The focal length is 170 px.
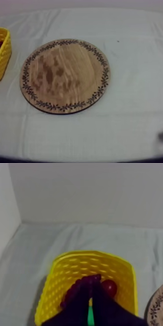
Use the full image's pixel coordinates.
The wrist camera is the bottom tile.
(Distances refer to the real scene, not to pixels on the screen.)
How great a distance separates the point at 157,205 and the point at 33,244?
480 mm

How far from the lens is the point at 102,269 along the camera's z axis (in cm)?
43.3

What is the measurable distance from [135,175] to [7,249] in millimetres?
527

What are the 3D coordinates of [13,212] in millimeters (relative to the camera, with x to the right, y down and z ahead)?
(-270, -126, 615)

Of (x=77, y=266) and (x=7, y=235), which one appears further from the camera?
(x=7, y=235)

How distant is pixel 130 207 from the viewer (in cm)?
59.5

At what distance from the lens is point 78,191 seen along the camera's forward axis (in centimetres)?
57.9

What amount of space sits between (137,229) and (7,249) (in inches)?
20.02

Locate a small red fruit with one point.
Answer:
(110,288)

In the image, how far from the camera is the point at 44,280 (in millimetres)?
482

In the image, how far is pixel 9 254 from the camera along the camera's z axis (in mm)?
568

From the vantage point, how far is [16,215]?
64.9cm

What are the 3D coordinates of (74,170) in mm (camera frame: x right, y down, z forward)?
(-24, -250, 529)

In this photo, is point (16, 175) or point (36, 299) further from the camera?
point (16, 175)

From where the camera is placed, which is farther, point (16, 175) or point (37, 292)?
point (16, 175)

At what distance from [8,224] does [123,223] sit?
17.56 inches

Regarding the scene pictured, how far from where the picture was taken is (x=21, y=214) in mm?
675

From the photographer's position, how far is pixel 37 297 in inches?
17.22
